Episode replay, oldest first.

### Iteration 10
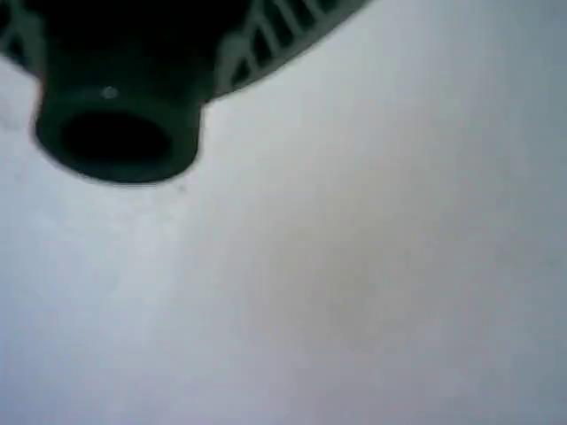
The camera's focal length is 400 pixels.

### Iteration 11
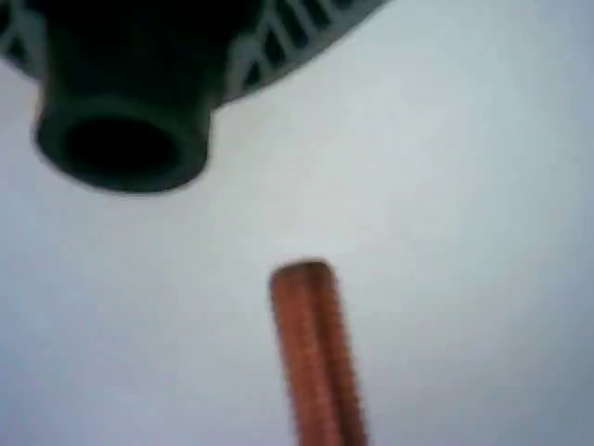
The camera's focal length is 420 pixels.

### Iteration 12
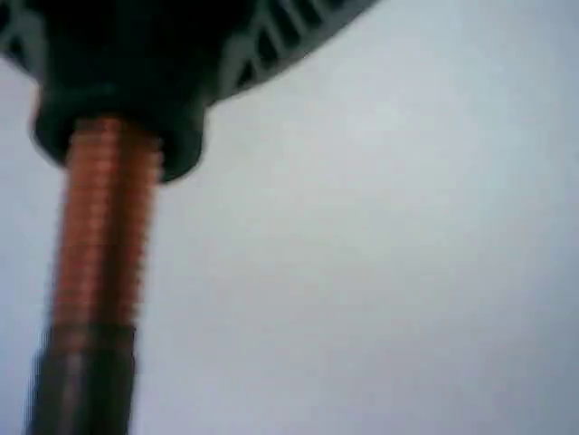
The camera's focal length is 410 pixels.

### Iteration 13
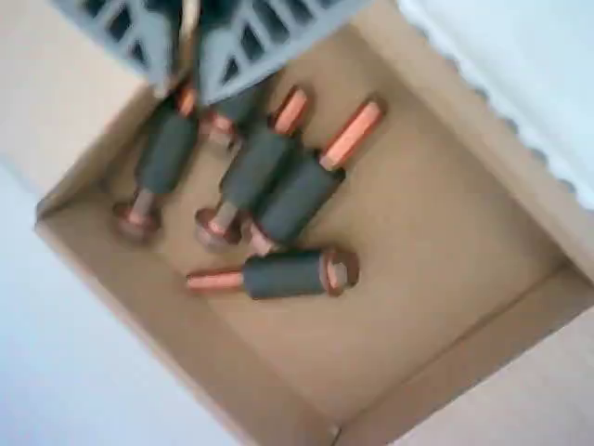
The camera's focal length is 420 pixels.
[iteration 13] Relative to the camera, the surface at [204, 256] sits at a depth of 0.27 m.
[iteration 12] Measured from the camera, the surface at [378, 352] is 0.22 m away.
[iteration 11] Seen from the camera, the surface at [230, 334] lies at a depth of 0.23 m.
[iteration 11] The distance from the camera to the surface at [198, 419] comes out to 0.21 m.
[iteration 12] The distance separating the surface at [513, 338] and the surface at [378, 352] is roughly 0.07 m.
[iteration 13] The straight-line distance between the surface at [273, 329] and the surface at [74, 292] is 0.15 m.
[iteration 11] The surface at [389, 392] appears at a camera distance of 0.22 m.
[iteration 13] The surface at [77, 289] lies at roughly 0.30 m from the camera.
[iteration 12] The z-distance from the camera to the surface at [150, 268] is 0.24 m.
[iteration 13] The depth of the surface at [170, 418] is 0.28 m.
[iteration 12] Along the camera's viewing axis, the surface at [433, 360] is 0.21 m out.
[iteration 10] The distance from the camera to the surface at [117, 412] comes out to 0.24 m.
